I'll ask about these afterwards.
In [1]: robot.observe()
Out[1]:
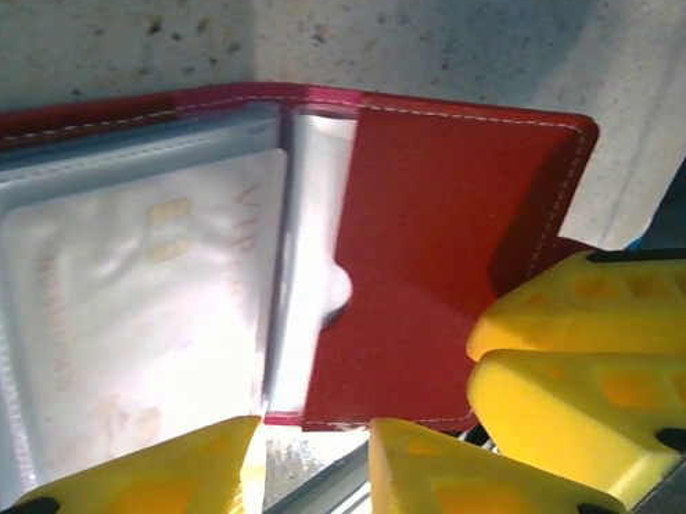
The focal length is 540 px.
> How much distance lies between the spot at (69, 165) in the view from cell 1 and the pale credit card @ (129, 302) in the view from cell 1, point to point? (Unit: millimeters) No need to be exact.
My estimate is 28 mm.
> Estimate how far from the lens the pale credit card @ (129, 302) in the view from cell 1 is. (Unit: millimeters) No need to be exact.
94 mm from the camera.
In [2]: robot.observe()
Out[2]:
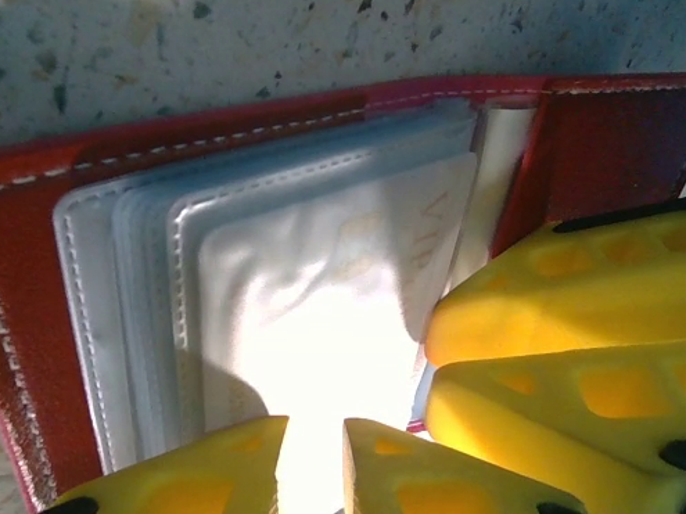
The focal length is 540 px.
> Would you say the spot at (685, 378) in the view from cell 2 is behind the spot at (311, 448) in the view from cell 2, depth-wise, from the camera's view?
no
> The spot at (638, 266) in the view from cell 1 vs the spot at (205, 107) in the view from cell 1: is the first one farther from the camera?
yes
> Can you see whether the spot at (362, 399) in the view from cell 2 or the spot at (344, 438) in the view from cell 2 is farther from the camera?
It's the spot at (362, 399) in the view from cell 2.
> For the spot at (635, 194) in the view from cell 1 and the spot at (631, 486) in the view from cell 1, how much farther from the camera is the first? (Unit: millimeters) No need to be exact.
About 343 mm further away.
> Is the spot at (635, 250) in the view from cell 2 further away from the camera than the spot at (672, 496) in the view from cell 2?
yes
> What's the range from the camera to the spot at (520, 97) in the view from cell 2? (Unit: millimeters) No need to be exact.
I'd estimate 102 mm.
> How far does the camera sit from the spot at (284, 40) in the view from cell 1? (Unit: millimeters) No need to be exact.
Approximately 109 mm.
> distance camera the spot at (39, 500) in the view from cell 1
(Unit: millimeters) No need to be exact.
61 mm from the camera.
